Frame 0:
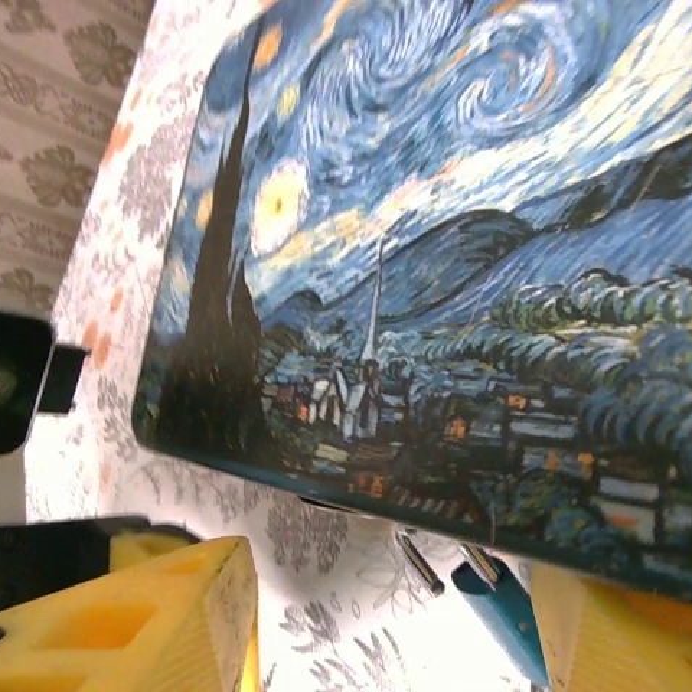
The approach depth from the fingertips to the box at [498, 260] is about 8 millimeters.
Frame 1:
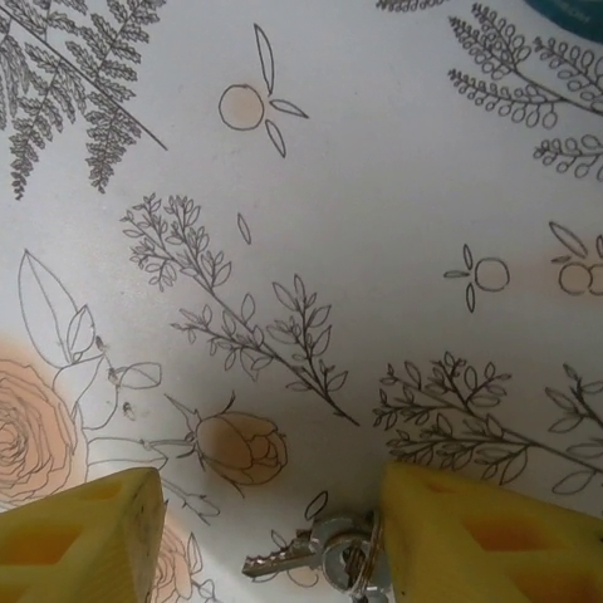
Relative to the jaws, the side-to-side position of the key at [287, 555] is 3 millimeters right.
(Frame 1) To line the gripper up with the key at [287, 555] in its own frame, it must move 19 millimeters down.
